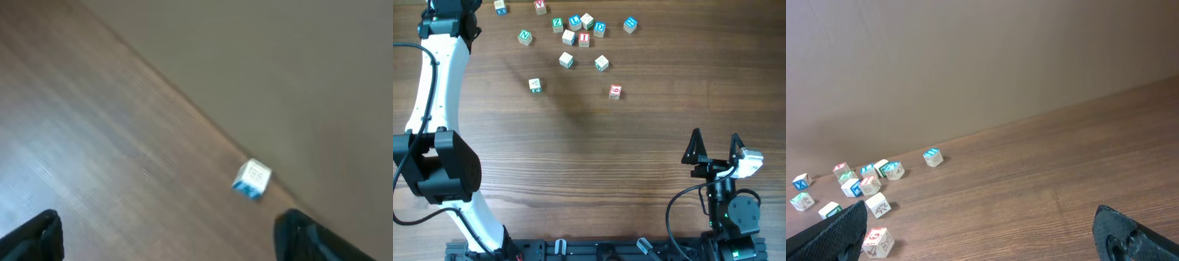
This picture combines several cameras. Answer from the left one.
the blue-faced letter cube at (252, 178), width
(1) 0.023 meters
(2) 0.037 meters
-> (2) 0.037 meters
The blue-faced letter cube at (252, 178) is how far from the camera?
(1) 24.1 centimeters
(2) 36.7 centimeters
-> (2) 36.7 centimeters
